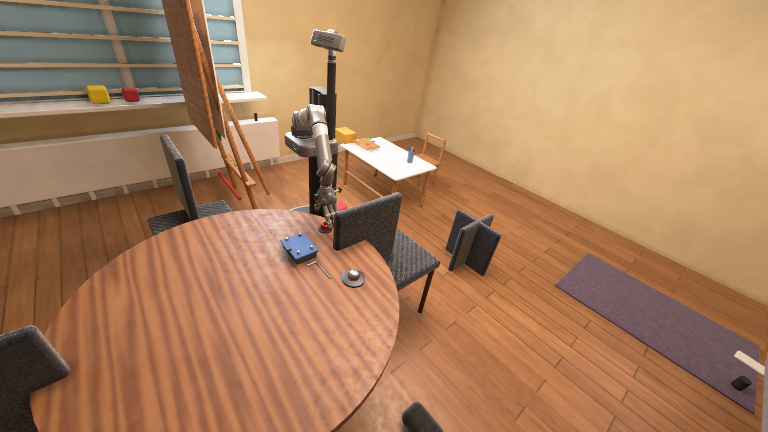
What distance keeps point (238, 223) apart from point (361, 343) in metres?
0.983

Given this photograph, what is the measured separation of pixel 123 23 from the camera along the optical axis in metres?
2.377

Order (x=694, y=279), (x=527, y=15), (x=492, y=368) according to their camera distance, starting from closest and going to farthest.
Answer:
(x=492, y=368)
(x=694, y=279)
(x=527, y=15)

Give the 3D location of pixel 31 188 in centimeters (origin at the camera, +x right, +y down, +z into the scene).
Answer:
(-289.3, -22.6, 251.8)

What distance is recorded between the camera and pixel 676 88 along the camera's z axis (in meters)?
2.861

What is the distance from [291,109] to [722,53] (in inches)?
163.79

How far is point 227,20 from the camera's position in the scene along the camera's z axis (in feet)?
9.146

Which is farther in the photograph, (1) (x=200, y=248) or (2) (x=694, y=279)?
(2) (x=694, y=279)

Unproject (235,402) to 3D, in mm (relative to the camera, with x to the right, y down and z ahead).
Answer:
(-464, 583, 959)

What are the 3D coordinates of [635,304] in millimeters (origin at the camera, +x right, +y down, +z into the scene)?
(2136, 752, 2606)

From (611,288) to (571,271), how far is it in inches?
13.08

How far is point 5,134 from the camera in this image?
2.369 metres

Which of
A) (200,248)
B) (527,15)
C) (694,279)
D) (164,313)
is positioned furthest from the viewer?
(527,15)

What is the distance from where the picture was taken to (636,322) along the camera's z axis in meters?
2.438

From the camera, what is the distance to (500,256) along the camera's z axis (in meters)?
2.947

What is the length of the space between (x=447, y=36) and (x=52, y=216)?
16.292 feet

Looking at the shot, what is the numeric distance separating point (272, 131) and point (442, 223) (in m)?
2.236

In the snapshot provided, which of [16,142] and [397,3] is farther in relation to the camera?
[397,3]

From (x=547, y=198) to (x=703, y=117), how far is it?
161.4cm

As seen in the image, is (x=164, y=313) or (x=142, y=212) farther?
(x=142, y=212)

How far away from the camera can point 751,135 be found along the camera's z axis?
2.603 meters

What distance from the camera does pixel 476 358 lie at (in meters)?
2.024

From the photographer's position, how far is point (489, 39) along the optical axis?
403.7 cm
